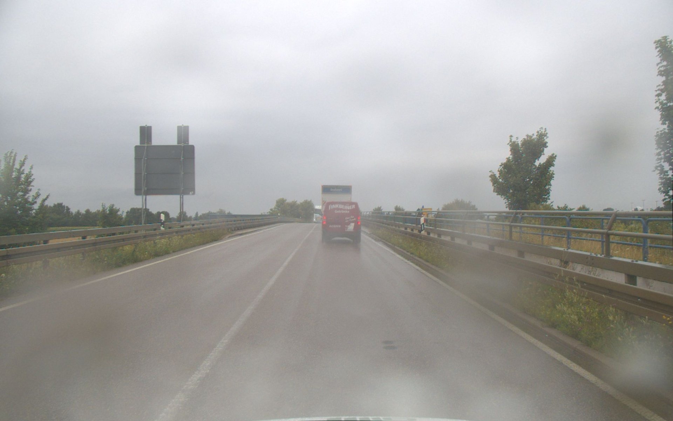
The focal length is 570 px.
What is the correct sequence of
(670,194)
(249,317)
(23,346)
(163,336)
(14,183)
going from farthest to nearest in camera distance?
1. (14,183)
2. (670,194)
3. (249,317)
4. (163,336)
5. (23,346)

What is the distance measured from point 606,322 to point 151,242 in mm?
14942

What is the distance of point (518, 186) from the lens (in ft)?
112

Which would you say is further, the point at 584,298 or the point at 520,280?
the point at 520,280

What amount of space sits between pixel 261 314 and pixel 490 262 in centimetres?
557

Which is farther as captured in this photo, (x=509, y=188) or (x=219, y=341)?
(x=509, y=188)

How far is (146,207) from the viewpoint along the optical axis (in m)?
28.2

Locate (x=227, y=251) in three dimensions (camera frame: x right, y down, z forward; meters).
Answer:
(-4.15, 1.52, 20.56)

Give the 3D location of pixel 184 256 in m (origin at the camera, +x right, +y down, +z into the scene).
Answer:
(-5.06, 1.51, 18.20)

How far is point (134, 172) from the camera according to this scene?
28.5m

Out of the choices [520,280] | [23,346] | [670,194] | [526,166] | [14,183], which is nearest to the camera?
[23,346]

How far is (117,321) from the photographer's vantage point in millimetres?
7655

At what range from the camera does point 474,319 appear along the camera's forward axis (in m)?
8.02

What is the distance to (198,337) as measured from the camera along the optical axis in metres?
6.68

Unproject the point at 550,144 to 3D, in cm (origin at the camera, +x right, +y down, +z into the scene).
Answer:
(1270, -362, 3452)

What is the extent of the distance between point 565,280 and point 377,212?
35.3 meters

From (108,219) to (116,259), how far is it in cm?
2184

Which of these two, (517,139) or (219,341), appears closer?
(219,341)

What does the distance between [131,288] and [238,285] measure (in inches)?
79.5

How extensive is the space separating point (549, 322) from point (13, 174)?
25678 millimetres

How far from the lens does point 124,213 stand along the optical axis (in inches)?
1361

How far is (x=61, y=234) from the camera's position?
42.3 ft

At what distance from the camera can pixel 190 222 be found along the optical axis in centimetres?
2528
